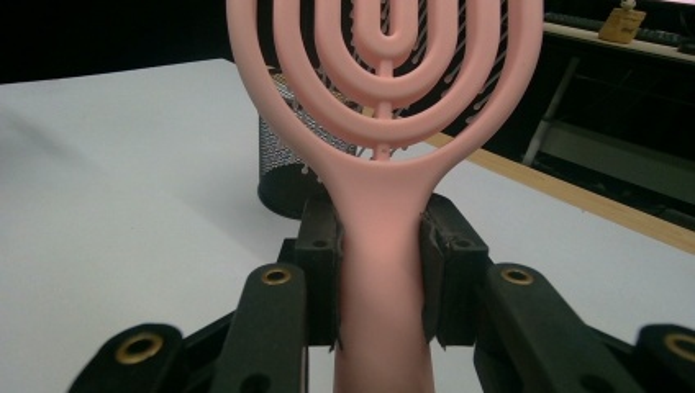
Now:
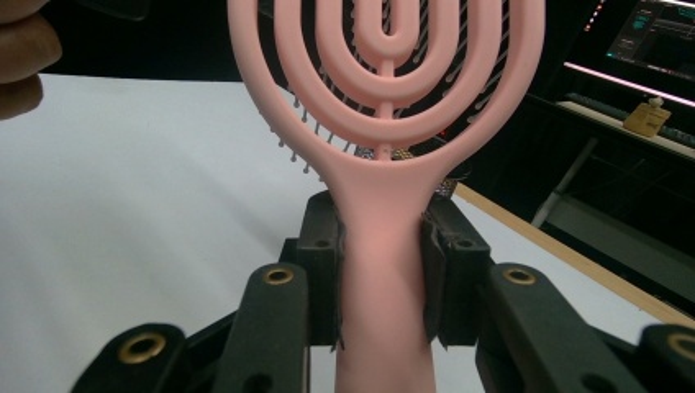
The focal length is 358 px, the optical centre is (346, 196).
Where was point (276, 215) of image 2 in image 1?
[210, 179]
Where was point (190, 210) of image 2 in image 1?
[123, 187]
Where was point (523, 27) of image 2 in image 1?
moved
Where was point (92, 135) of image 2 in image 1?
[26, 135]
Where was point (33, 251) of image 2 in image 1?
out of view
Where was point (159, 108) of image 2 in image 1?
[97, 101]
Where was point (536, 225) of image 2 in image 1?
[530, 159]
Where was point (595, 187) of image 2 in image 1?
[585, 107]
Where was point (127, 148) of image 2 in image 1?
[61, 142]
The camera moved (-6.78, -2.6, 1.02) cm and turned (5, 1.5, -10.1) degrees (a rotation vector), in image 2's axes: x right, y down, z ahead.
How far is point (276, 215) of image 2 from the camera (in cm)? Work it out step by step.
Same point in image 1: (210, 179)
Lens distortion: small
Corrected for the turn = (210, 179) rotated by (-5, -1.5, 10.1) degrees = (202, 185)
Shift in x = 202 − 276 = -74 px
Pixels from centre = 202 − 346 = -144 px
Depth = (focal length × move right − pixels from centre × move ahead) / shift = (358 × (-6.78) − (-144) × 1.02) / (-74) = (-2427.24 − (-146.88)) / (-74) = -2280.36 / (-74) = 30.8 cm
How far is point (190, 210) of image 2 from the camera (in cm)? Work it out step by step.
Same point in image 1: (123, 187)
Lens distortion: small
Corrected for the turn = (123, 187) rotated by (-5, -1.5, 10.1) degrees = (113, 178)
Shift in x = 113 − 190 = -77 px
Pixels from centre = 113 − 346 = -233 px
Depth = (focal length × move right − pixels from centre × move ahead) / shift = (358 × (-6.78) − (-233) × 1.02) / (-77) = (-2427.24 − (-237.66)) / (-77) = -2189.58 / (-77) = 28.4 cm
